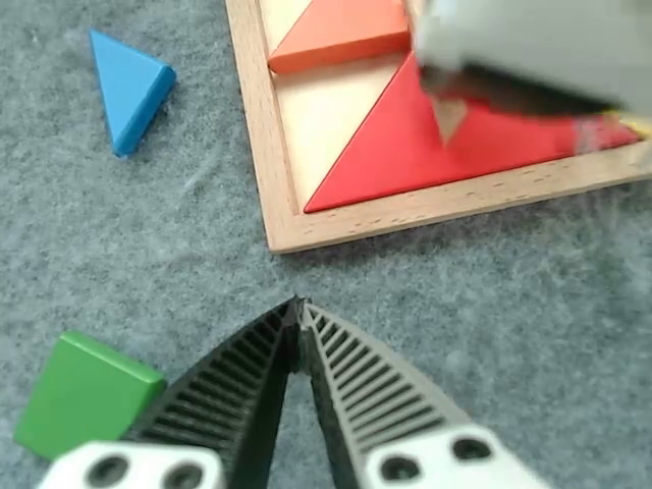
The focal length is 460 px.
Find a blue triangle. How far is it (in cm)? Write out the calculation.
Location: (130, 86)
Edges: (101, 94), (175, 79)
Size in the image = √((175 − 101)² + (94 − 79)²) = 76 px
Actual size ≈ 2.4 cm
Depth = focal length × actual size / size in the image = 460 × 2.4 / 76 = 14.5 cm
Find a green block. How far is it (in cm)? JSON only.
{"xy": [83, 391], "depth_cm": 13.3}
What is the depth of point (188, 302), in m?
0.145
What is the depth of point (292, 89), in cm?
14.7
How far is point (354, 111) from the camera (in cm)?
14.4
